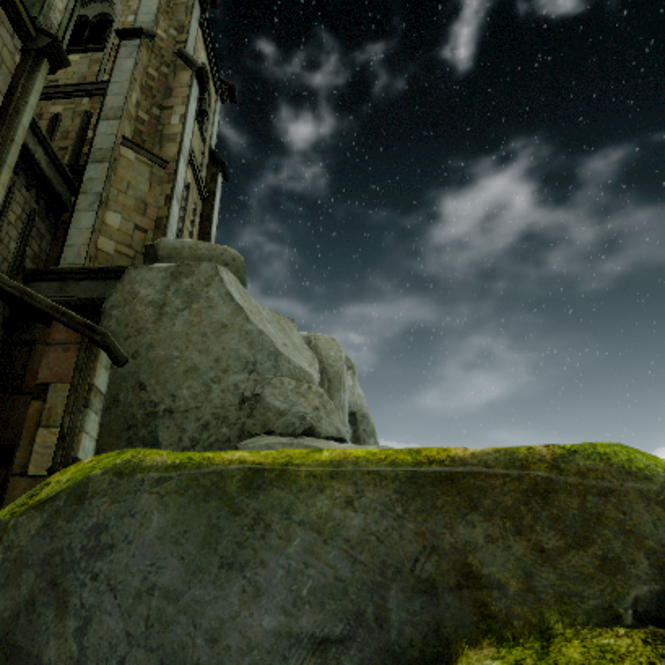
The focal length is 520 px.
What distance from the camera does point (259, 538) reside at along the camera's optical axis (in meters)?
2.25

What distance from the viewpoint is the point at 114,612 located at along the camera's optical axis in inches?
84.5

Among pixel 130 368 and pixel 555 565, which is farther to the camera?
pixel 130 368

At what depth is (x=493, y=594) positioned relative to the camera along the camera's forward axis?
195 cm

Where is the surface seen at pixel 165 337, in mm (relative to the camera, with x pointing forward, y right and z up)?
(9852, -3322, -102)

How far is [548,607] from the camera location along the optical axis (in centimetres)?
189

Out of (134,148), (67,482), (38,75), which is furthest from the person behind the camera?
(134,148)

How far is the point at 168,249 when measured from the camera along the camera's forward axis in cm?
1255

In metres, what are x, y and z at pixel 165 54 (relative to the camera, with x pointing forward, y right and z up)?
(17.45, -5.77, 9.41)

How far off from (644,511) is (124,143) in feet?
50.4

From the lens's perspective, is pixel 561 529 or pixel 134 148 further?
pixel 134 148

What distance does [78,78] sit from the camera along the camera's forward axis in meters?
16.1

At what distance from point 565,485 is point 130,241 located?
43.1 ft

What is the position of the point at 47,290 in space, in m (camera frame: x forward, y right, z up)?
(11.46, -6.71, 0.99)

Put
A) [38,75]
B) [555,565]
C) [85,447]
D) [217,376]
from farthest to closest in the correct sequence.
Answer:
[38,75], [217,376], [85,447], [555,565]

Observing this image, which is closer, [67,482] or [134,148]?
[67,482]

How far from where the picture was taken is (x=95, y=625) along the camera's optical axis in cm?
213

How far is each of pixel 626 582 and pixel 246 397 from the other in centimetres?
778

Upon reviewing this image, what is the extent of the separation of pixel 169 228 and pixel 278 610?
13554 mm

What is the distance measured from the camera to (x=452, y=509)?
2.18 meters

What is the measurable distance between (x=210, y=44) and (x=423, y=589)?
77.0 feet

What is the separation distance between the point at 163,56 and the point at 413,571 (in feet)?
63.7

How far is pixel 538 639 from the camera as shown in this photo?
1.79 m
